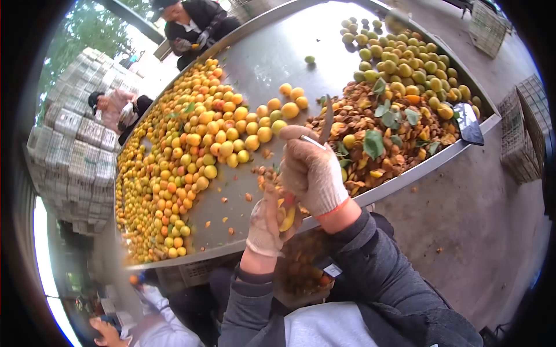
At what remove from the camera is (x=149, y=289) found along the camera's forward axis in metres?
0.506

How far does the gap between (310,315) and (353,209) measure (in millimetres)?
223

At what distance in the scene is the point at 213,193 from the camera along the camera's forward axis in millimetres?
562

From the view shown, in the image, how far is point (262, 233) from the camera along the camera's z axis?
26.0 cm

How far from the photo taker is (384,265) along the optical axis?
226mm

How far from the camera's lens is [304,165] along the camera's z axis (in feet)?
0.748

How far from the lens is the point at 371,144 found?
0.333m

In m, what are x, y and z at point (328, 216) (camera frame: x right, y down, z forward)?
(0.060, 0.058, 0.244)

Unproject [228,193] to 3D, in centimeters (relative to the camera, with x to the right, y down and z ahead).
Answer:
(-18.2, 5.8, 53.9)

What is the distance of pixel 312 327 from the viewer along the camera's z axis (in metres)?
0.211

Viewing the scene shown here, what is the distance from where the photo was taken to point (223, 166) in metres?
0.554

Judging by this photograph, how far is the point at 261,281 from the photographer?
0.276 metres

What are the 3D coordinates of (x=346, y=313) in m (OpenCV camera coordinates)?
(0.109, 0.251, 0.235)

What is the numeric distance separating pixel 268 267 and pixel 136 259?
40.79 inches
